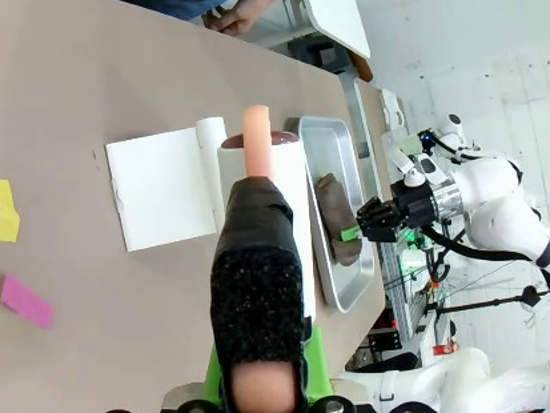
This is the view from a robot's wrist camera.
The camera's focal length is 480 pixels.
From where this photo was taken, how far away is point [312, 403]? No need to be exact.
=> 10 cm
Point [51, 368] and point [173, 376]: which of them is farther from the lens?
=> point [173, 376]
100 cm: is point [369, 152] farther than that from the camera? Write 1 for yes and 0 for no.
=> 1
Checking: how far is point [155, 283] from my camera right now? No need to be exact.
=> 46 cm
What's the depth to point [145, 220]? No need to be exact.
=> 43 cm
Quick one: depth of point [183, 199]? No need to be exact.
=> 44 cm
